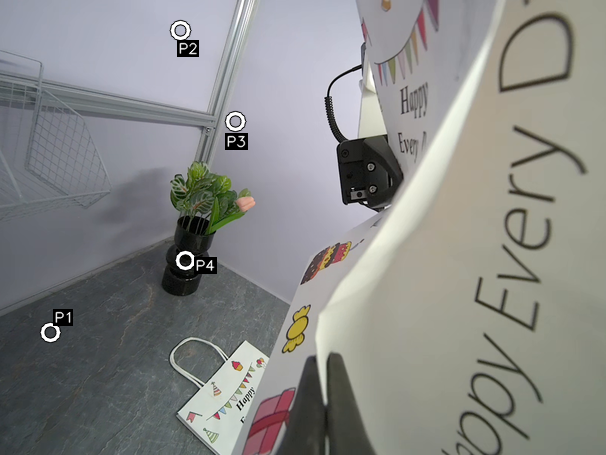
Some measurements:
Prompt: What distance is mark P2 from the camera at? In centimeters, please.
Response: about 58 centimetres

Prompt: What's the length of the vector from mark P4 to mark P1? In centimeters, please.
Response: about 26 centimetres

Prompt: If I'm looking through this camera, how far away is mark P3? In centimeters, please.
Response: about 79 centimetres

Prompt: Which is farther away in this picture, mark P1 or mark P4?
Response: mark P4

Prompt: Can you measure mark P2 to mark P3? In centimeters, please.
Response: about 25 centimetres

